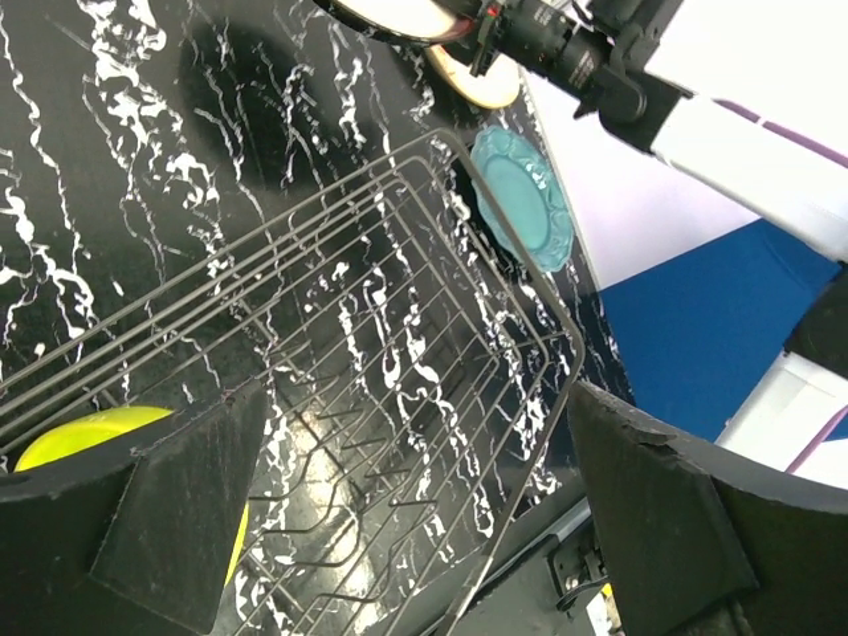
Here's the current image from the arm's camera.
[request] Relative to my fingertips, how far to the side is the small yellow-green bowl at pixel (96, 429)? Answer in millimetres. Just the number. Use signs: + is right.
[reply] -145
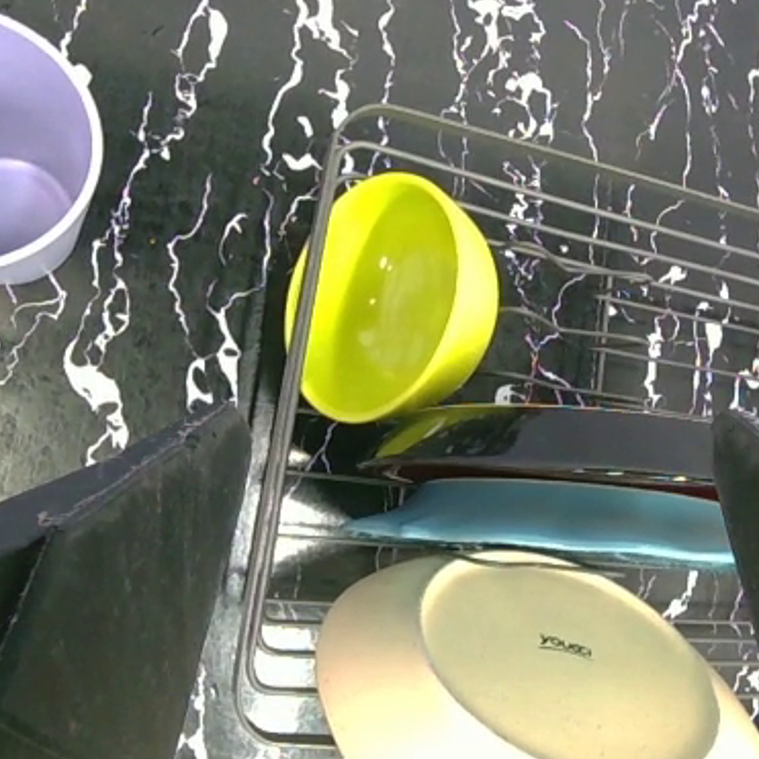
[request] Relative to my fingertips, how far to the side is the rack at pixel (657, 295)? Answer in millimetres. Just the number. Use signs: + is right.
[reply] 104
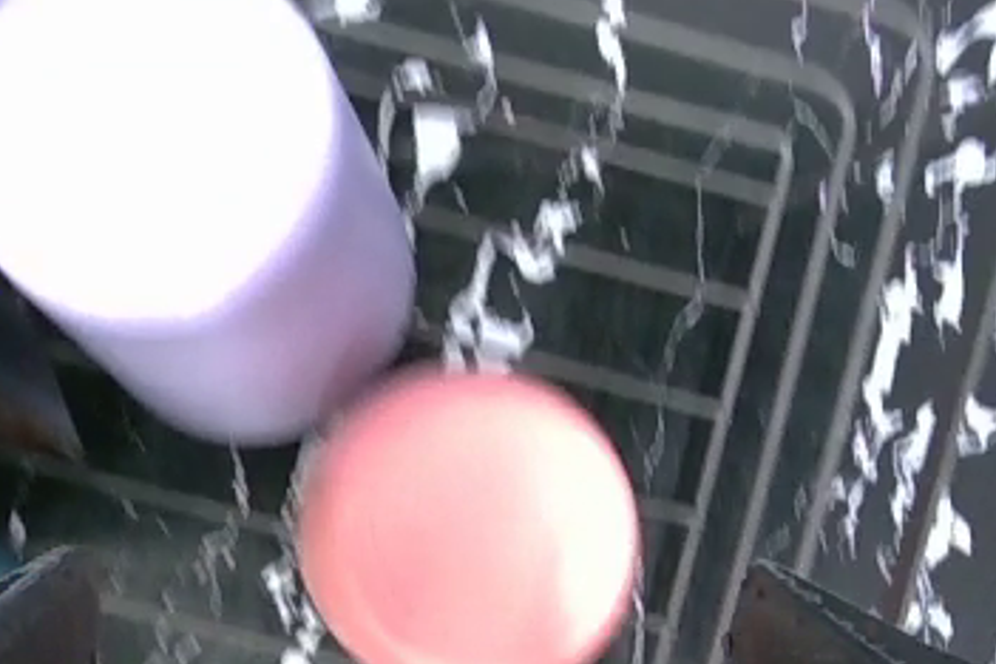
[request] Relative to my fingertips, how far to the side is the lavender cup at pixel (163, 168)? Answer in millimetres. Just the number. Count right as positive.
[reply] -37
